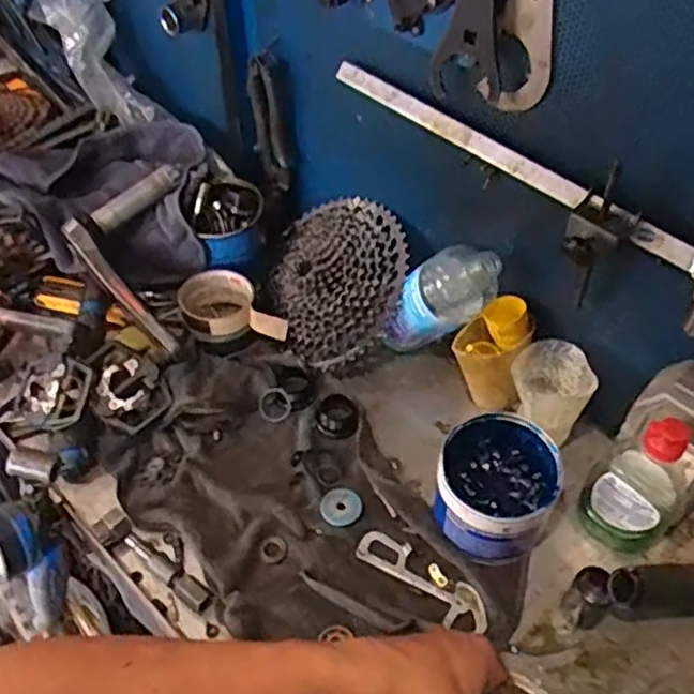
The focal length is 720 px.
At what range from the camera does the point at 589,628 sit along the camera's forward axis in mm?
596

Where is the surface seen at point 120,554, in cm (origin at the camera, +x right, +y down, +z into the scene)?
(-20.1, 18.4, 63.7)

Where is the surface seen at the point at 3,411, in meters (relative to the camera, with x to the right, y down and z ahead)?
(-0.349, 0.066, 0.730)

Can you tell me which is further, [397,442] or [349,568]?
[397,442]

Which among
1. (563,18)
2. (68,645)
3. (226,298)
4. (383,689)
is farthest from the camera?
(226,298)

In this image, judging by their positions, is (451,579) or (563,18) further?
(451,579)

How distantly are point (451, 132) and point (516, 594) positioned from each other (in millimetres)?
401

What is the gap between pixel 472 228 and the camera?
0.687 meters

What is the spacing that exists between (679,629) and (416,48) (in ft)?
1.737

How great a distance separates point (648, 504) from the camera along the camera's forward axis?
0.589 m

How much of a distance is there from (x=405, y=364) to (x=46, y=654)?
1.614 feet

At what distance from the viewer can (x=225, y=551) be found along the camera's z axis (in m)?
0.627

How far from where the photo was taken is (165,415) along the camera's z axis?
70.9cm

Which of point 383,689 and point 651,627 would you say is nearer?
point 383,689

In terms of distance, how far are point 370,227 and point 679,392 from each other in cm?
35.3

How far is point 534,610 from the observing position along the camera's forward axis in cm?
60.8

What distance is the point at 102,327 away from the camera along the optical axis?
0.793 m

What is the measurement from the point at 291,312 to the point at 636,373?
0.351 metres

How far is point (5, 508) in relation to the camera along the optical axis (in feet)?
2.060

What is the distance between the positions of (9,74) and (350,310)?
0.690 m

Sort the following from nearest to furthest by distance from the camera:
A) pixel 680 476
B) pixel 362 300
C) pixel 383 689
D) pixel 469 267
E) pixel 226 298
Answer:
pixel 383 689
pixel 680 476
pixel 469 267
pixel 362 300
pixel 226 298

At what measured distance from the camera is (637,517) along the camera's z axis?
1.959ft

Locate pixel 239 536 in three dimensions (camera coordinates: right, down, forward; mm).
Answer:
(-96, 168, 638)
